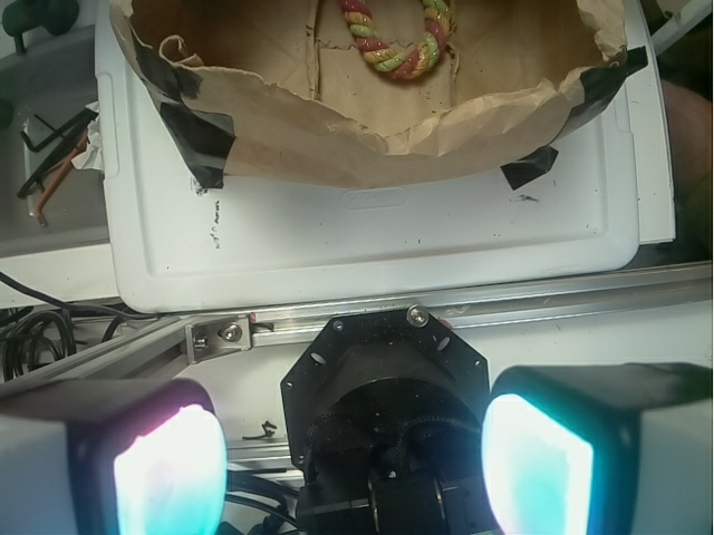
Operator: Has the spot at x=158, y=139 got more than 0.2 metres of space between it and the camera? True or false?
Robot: True
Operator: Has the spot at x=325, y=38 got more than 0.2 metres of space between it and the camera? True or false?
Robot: True
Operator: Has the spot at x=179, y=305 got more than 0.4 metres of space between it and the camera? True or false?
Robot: False
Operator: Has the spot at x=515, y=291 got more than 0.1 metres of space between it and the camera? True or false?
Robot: True
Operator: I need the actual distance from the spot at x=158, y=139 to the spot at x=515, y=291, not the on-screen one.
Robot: My estimate is 31.8 centimetres.
